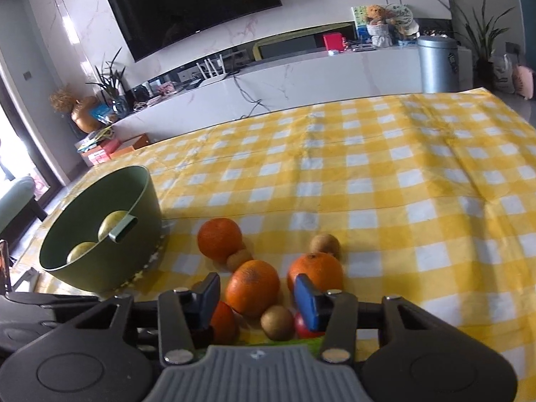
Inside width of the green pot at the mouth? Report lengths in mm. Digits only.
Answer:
189
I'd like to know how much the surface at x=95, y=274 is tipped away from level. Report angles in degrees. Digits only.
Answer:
76
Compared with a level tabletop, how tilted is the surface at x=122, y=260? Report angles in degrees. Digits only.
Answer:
72
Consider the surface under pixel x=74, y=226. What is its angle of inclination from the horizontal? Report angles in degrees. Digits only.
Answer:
74
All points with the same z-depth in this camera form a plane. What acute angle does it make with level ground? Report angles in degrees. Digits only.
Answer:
53
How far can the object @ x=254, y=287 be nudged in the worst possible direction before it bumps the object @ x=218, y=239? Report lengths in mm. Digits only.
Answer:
47
